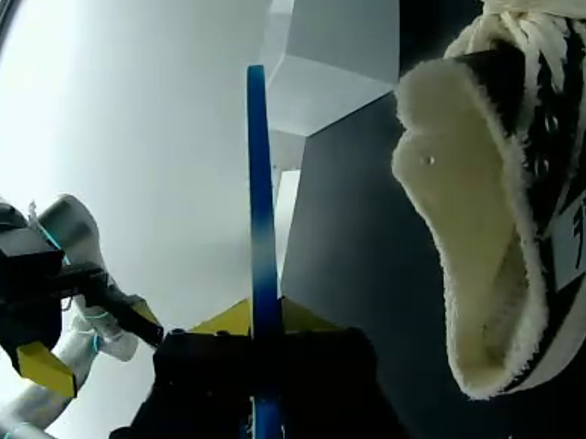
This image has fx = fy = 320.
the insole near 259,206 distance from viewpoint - 11 cm.
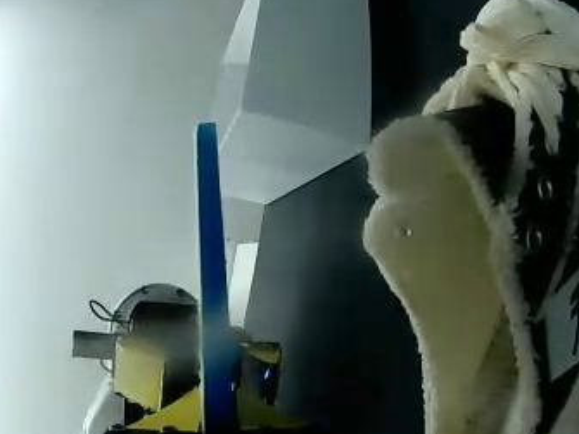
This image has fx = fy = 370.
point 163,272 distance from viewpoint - 144 cm.
